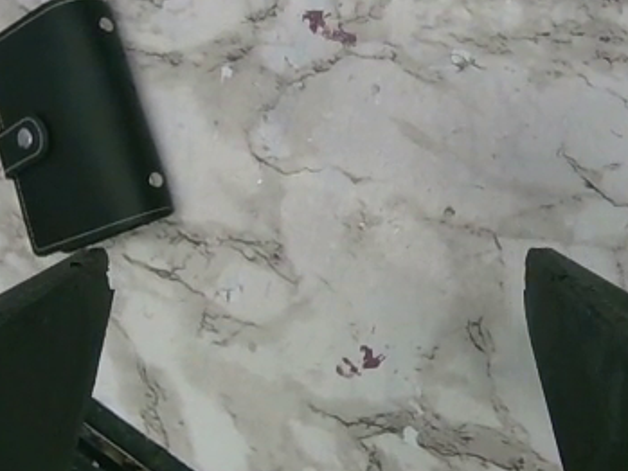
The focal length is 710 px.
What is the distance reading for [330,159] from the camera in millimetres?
279

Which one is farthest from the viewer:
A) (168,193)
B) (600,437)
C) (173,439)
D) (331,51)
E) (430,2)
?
(173,439)

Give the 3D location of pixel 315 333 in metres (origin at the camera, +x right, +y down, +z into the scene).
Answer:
(0.001, 0.040, 0.295)

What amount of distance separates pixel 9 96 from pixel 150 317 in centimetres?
12.1

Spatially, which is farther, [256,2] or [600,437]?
[256,2]

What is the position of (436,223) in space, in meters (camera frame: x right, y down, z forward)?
(0.046, -0.005, 0.264)

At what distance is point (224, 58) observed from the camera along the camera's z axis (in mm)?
295

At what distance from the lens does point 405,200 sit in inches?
10.54

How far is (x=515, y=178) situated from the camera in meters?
0.248

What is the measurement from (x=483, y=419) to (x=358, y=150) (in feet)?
0.367

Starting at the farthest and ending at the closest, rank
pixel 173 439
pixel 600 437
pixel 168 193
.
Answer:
pixel 173 439, pixel 168 193, pixel 600 437

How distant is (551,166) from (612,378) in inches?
6.05

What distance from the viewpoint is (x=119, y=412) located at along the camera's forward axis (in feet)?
1.152

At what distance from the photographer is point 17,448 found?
0.364 feet

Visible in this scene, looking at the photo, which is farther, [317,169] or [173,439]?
[173,439]

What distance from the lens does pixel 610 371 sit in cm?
10.1

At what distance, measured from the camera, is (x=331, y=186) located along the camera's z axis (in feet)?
0.921

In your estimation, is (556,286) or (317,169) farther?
(317,169)

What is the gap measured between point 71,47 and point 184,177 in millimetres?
75

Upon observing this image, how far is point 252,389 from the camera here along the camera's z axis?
31.3cm

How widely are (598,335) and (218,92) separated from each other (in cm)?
22.4

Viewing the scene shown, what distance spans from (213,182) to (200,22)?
6.9 cm

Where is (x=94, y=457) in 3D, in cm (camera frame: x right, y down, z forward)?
(-11.0, 11.1, 36.8)
